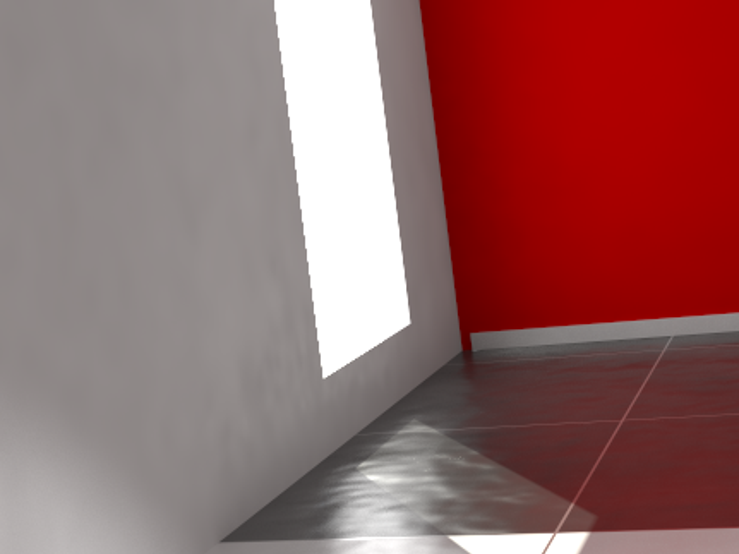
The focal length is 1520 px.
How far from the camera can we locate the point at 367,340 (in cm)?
691

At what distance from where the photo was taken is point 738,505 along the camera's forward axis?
4.68 m

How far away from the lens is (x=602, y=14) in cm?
770

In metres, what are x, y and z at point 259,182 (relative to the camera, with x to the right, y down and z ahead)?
(-0.40, -0.35, 5.57)

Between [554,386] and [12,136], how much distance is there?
11.6 ft

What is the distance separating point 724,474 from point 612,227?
2.93m

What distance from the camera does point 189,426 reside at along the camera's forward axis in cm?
481

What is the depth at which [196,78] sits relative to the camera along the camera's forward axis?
510 centimetres

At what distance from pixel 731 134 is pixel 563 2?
1.07 m

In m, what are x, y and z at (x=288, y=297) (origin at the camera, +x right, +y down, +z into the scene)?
(-0.31, 0.08, 5.76)

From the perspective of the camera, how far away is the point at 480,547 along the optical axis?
4551mm

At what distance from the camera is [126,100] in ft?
15.0

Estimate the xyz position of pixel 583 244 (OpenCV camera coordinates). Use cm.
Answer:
(110, -17, 789)

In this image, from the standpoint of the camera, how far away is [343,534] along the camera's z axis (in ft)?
16.0

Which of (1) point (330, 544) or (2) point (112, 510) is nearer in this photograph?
(2) point (112, 510)

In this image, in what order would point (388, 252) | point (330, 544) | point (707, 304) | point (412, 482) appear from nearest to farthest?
point (330, 544) < point (412, 482) < point (388, 252) < point (707, 304)

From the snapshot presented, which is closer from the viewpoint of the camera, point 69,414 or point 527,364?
point 69,414

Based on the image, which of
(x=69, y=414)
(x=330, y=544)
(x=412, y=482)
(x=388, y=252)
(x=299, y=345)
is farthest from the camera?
(x=388, y=252)

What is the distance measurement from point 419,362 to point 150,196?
9.55 ft

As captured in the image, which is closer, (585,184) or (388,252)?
(388,252)

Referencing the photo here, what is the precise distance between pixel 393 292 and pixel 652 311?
1442mm

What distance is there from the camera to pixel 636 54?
7.68 m

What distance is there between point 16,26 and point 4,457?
44.8 inches
